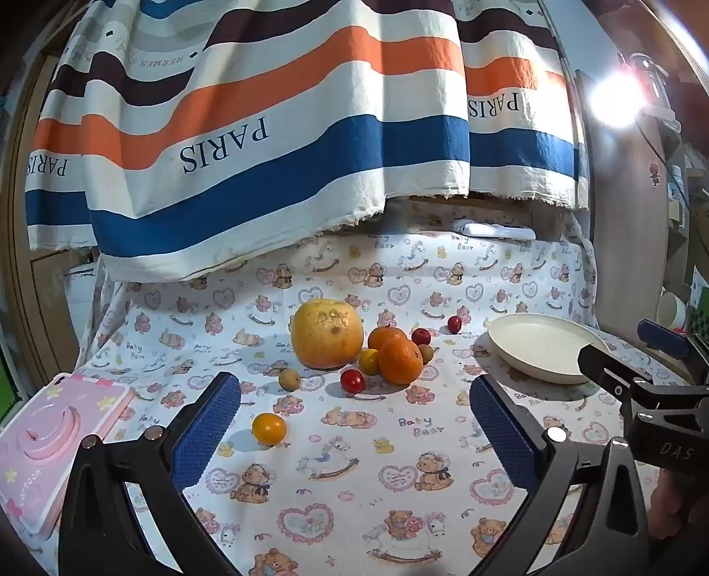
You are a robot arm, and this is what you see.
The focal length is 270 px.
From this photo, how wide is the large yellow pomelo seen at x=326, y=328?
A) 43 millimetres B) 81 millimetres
B
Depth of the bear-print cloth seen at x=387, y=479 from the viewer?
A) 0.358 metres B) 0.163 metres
B
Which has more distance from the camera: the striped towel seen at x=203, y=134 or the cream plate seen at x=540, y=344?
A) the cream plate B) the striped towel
A
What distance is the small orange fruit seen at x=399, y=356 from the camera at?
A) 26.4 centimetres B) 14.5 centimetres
A
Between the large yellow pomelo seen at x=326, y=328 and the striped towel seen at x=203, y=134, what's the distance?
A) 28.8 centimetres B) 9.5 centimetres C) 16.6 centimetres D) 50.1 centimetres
A
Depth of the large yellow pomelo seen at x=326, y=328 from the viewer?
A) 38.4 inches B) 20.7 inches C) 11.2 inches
C
